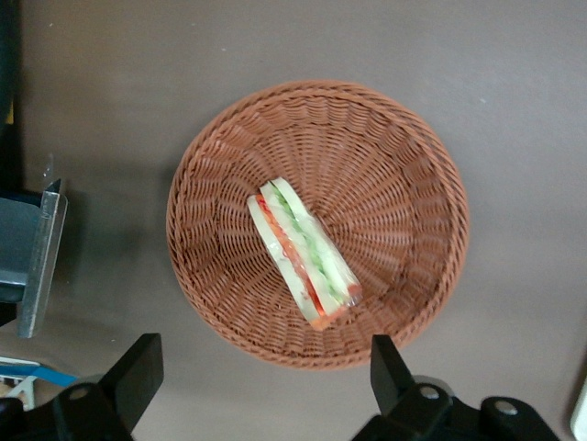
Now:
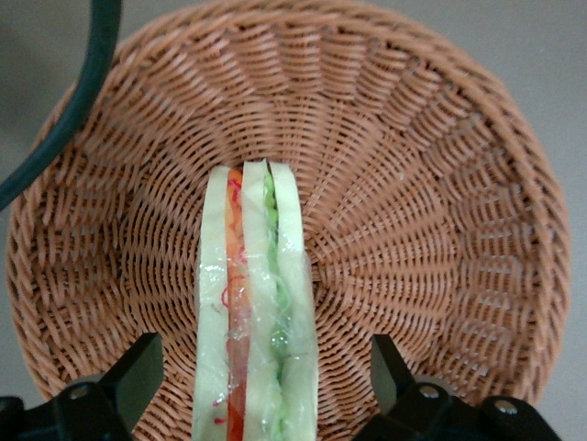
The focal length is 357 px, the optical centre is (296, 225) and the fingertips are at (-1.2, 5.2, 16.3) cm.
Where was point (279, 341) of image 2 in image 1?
[314, 257]
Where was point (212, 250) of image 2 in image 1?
[268, 237]
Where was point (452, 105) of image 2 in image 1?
[380, 119]
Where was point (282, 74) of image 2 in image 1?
[289, 118]
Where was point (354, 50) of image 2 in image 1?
[322, 102]
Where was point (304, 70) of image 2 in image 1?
[300, 115]
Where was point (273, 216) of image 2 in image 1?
[287, 206]
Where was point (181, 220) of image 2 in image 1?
[244, 210]
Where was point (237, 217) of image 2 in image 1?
[270, 217]
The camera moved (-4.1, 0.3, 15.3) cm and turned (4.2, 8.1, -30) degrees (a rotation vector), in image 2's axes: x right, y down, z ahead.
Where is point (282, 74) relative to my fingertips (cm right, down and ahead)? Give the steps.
Match in image 1: (289, 118)
Lens distortion: small
Without the rotation = (289, 118) rotated by (-4.2, -8.1, 30) degrees = (288, 142)
Shift in y = 142 - 74 = 68 px
Pixels from centre = 142 - 225 = -83 px
Depth = (focal length × move down - pixels from centre × move ahead) / shift = (357 × 0.3 - (-83) × 15.3) / 68 = (107.1 - (-1269.9)) / 68 = 1377 / 68 = 20.2 cm
Right of the camera = (x - centre x) × depth / focal length = (282 - 296) × 20.2 / 357 = -0.8 cm
Down from the camera = (y - centre y) × depth / focal length = (74 - 225) × 20.2 / 357 = -8.5 cm
From the fingertips = (right, down, depth) - fingertips = (-0.8, -8.5, 20.2) - (-1.2, 5.2, 16.3) = (0.4, -13.7, 3.9) cm
Is that point where the fingertips would close? no
